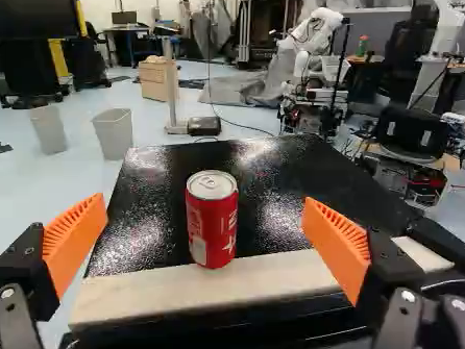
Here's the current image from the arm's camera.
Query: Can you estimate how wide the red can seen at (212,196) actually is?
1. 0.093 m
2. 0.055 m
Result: 2.
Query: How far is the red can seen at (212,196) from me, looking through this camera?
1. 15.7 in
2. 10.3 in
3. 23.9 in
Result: 2.
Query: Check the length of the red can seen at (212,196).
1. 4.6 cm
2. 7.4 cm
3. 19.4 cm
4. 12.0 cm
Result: 4.
